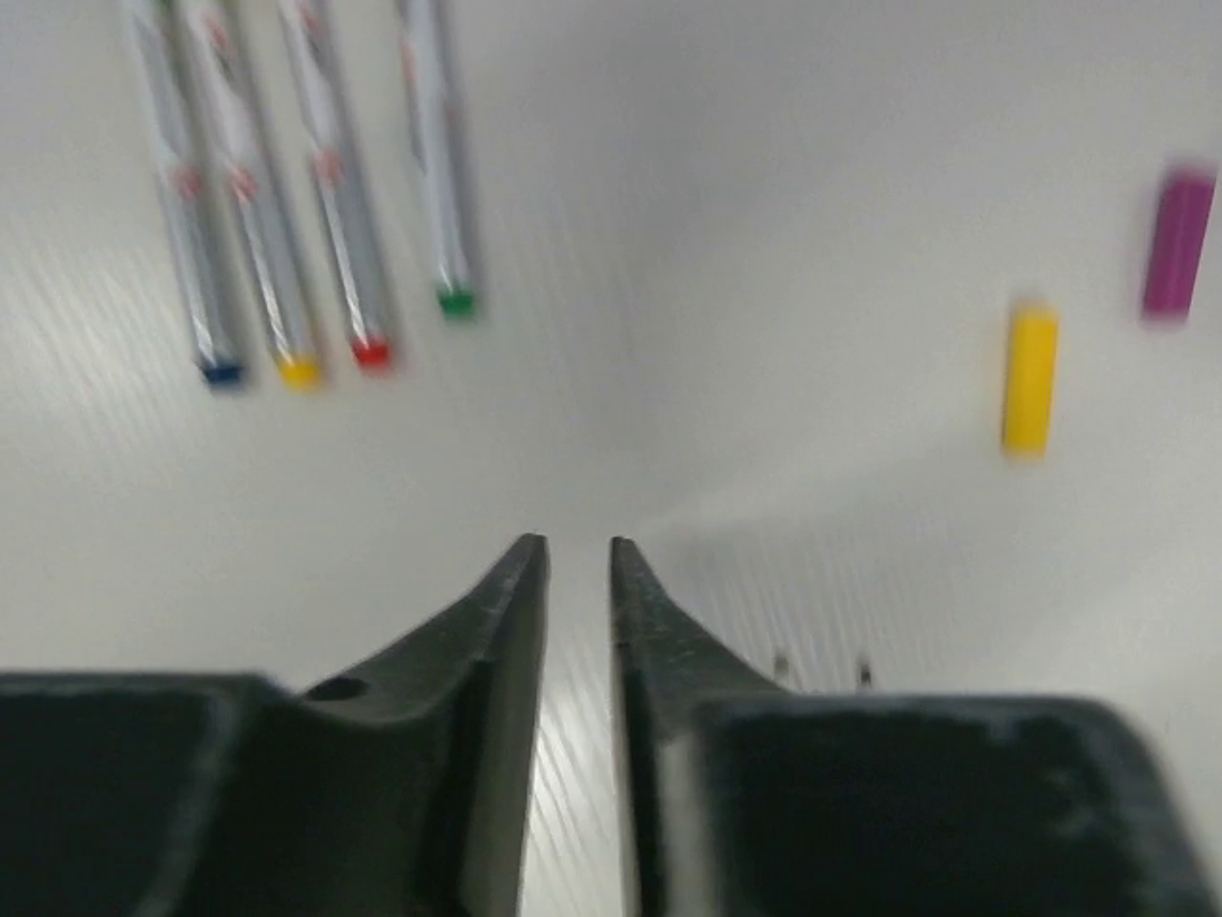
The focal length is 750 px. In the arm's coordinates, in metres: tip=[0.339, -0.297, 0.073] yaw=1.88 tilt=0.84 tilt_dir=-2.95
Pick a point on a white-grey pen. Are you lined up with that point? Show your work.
White-grey pen: pixel (358, 266)
Spot straight below the gripper: (590, 521)
Offset right in the image ~ -0.061 m
Offset up in the image ~ 0.069 m
Image right, in the arm's axes = (cos(yaw), sin(yaw)) = (cos(1.88), sin(1.88)) = (-0.304, 0.953)
Image up, in the arm's axes = (-sin(yaw), cos(yaw)) = (-0.953, -0.304)
Move = offset right * image right + offset up * image up = -0.061 * (-0.304, 0.953) + 0.069 * (-0.953, -0.304) = (-0.047, -0.079) m
New position = tip + move = (0.339, -0.297) + (-0.047, -0.079) = (0.292, -0.376) m
Length of the move = sqrt((-0.047)**2 + (-0.079)**2) = 0.092 m
Lined up (within 0.02 m)? 0.092 >= 0.02, so no
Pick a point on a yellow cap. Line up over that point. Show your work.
Yellow cap: pixel (302, 373)
Spot straight below the gripper: (590, 521)
Offset right in the image ~ -0.075 m
Offset up in the image ~ 0.041 m
Image right, in the arm's axes = (cos(yaw), sin(yaw)) = (cos(1.88), sin(1.88)) = (-0.304, 0.953)
Image up, in the arm's axes = (-sin(yaw), cos(yaw)) = (-0.953, -0.304)
Move = offset right * image right + offset up * image up = -0.075 * (-0.304, 0.953) + 0.041 * (-0.953, -0.304) = (-0.016, -0.084) m
New position = tip + move = (0.339, -0.297) + (-0.016, -0.084) = (0.323, -0.381) m
Length of the move = sqrt((-0.016)**2 + (-0.084)**2) = 0.086 m
Lined up already (within 0.02 m)? 0.086 >= 0.02, so no
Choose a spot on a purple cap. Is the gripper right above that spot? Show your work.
Purple cap: pixel (1186, 205)
Spot straight below the gripper: (590, 521)
Offset right in the image ~ 0.171 m
Offset up in the image ~ 0.090 m
Image right, in the arm's axes = (cos(yaw), sin(yaw)) = (cos(1.88), sin(1.88)) = (-0.304, 0.953)
Image up, in the arm's axes = (-sin(yaw), cos(yaw)) = (-0.953, -0.304)
Move = offset right * image right + offset up * image up = 0.171 * (-0.304, 0.953) + 0.090 * (-0.953, -0.304) = (-0.138, 0.136) m
New position = tip + move = (0.339, -0.297) + (-0.138, 0.136) = (0.201, -0.161) m
Length of the move = sqrt((-0.138)**2 + 0.136**2) = 0.194 m
Lined up (within 0.02 m)? 0.194 >= 0.02, so no
